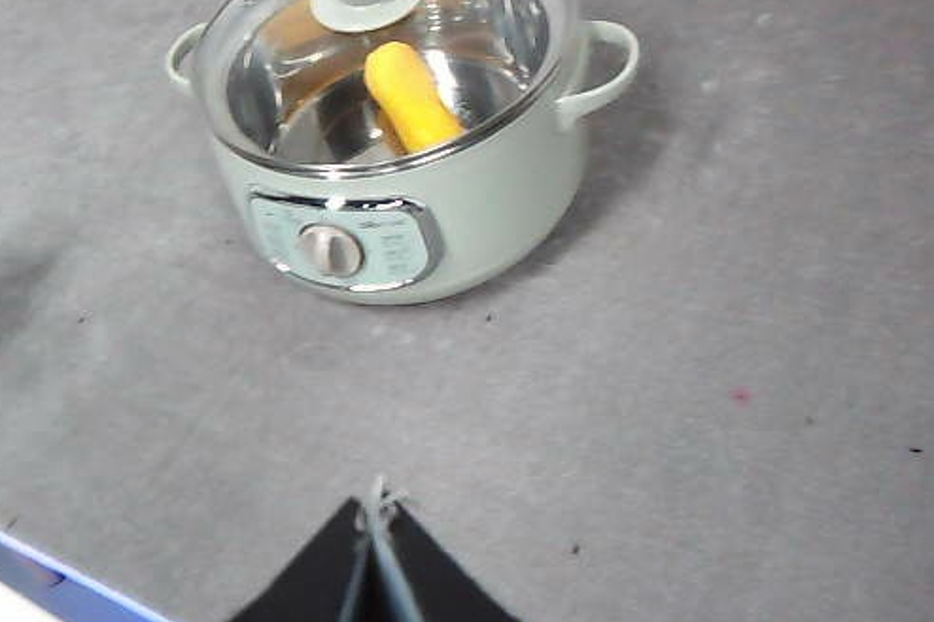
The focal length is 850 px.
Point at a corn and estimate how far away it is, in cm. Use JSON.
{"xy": [413, 97], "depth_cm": 55.0}
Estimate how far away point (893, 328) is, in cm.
48.7
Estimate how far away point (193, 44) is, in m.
0.592
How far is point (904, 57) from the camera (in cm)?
59.9
